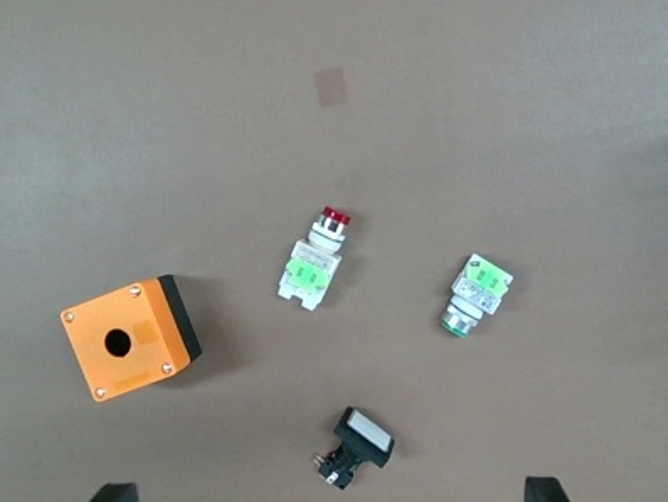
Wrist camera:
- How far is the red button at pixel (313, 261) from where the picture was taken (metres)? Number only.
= 0.526
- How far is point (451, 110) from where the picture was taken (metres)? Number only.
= 0.527
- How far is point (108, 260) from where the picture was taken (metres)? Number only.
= 0.573
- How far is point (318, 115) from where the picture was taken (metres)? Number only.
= 0.541
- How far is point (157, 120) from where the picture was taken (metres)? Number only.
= 0.558
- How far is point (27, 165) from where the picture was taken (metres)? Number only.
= 0.575
